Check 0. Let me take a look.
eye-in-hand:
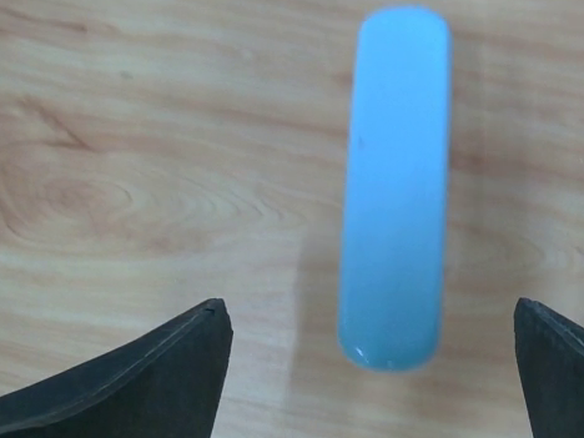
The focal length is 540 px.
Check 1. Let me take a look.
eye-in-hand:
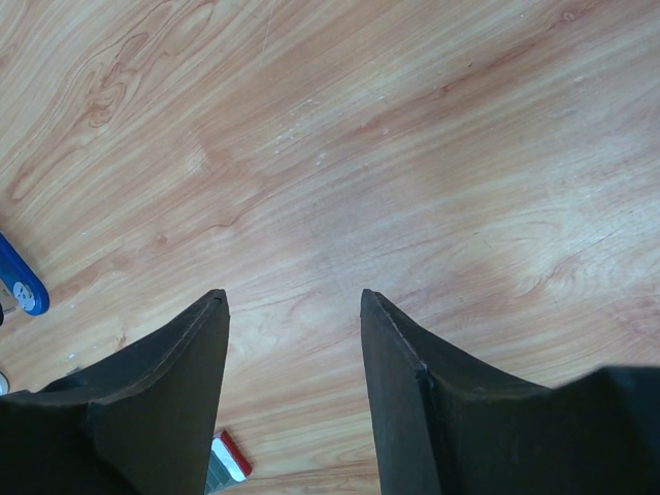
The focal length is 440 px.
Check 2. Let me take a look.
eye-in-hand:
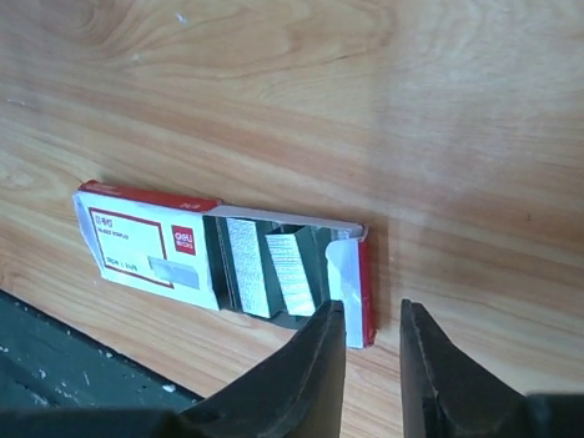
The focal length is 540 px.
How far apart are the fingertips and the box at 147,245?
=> Around 9.2 centimeters, I'd say.
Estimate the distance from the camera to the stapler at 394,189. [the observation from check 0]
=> It's 14.9 centimeters away.
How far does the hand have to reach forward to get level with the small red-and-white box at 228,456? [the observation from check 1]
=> Approximately 0.8 centimeters.
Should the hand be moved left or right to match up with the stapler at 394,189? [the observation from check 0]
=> Right, I think.
